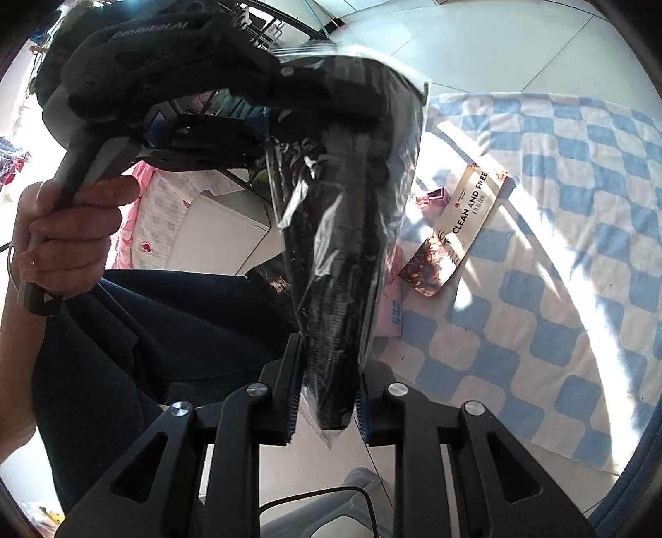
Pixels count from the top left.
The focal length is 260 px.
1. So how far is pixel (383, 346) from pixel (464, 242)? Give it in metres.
~0.198 m.
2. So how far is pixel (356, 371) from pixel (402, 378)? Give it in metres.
~0.289 m.
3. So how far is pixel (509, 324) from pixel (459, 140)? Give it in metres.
~0.342 m.
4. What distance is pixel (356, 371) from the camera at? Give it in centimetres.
~8.8 cm.
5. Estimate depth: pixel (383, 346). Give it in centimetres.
~37.6 cm.
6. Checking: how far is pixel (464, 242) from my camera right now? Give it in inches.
~13.2 in.
